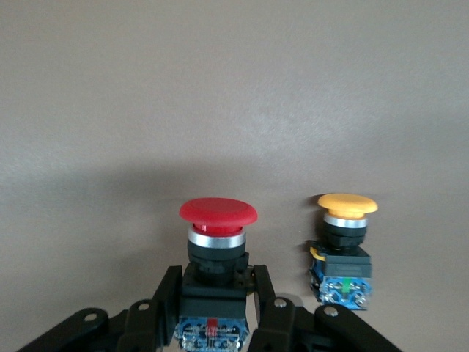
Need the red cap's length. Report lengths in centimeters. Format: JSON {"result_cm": 3.6}
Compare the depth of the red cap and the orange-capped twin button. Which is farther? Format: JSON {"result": "orange-capped twin button"}
